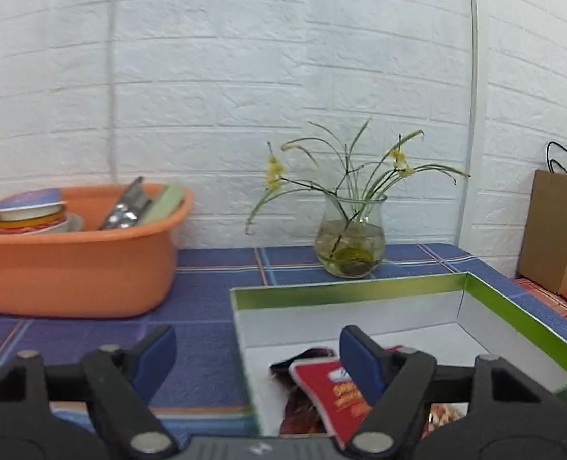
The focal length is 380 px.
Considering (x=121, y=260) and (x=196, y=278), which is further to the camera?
(x=196, y=278)

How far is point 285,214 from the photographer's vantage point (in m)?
0.65

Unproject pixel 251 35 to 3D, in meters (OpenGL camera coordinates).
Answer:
(-0.049, 0.314, -0.552)

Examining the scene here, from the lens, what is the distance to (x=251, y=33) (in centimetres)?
55.1

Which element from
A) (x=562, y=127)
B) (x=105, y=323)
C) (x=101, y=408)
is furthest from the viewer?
(x=562, y=127)

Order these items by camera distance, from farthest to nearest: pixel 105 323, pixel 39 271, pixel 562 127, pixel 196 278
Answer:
pixel 562 127 → pixel 196 278 → pixel 105 323 → pixel 39 271

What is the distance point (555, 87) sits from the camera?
669 millimetres

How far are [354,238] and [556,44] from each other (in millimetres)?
714

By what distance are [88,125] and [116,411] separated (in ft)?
1.96

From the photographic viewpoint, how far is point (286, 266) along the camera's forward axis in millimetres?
588

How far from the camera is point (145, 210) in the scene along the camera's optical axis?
39.7 cm

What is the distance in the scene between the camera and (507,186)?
0.72 m

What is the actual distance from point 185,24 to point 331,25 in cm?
24.1

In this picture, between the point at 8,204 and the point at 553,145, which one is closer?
the point at 8,204

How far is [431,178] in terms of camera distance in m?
0.68

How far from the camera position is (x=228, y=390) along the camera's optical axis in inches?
12.14

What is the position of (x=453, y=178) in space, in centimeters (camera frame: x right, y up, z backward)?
(33.8, 10.2, -69.2)

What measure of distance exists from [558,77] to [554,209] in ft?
1.05

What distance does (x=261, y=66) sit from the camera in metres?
0.57

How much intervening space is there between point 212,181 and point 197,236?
10.0cm

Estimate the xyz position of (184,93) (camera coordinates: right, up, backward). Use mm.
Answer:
(-156, 220, -563)

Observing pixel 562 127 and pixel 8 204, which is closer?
pixel 8 204

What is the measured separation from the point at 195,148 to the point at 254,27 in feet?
0.73
